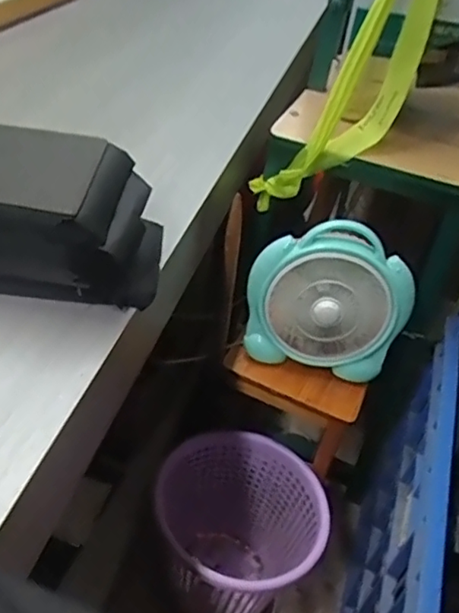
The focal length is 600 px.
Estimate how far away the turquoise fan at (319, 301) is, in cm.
91.0
